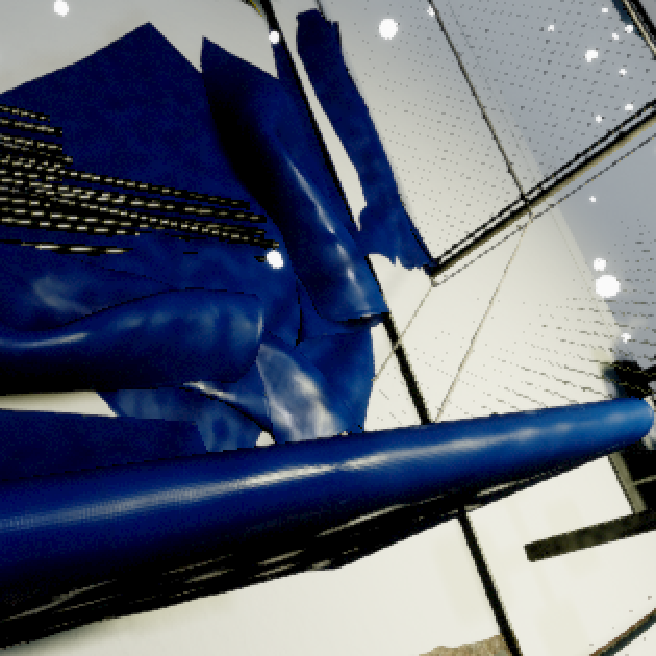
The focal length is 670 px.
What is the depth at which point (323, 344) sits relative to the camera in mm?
6480

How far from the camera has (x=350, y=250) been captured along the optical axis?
264 inches

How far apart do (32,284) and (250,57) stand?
4.71 metres

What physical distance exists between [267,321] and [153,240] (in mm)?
1260

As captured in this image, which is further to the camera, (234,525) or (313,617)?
(313,617)

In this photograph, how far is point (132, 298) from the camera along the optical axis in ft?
16.6

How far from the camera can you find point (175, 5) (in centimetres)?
767

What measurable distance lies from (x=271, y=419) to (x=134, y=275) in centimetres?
162

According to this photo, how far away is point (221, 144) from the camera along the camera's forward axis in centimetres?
693

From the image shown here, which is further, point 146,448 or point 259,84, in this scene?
point 259,84

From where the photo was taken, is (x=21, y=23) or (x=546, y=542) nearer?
(x=21, y=23)

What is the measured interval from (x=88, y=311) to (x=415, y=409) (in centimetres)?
356

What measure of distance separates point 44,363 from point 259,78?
4.39 meters

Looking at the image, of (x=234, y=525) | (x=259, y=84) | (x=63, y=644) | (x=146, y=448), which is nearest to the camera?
(x=234, y=525)

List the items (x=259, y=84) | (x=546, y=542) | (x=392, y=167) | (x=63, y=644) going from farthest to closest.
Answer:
(x=392, y=167) > (x=259, y=84) > (x=546, y=542) > (x=63, y=644)

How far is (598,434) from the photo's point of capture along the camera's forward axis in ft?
7.67

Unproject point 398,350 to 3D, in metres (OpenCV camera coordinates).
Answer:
(0.72, 0.27, 7.16)

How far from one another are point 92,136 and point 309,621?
14.6 feet

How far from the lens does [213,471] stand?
1260mm

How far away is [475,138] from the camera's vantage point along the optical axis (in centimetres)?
1088

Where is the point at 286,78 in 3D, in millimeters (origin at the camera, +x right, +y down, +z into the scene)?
(-546, -3012, 8373)

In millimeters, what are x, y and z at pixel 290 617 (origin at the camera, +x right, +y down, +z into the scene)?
(-293, 2179, 4830)

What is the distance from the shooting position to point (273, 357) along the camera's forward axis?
225 inches
